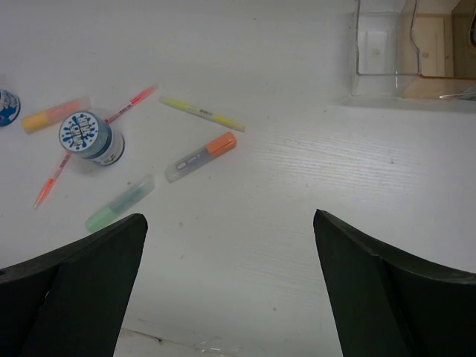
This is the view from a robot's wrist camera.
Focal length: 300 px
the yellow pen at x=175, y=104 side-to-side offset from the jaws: Left 10 cm
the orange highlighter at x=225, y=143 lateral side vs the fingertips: Left
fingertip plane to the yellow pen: 32 cm
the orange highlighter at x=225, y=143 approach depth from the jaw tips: 25 cm
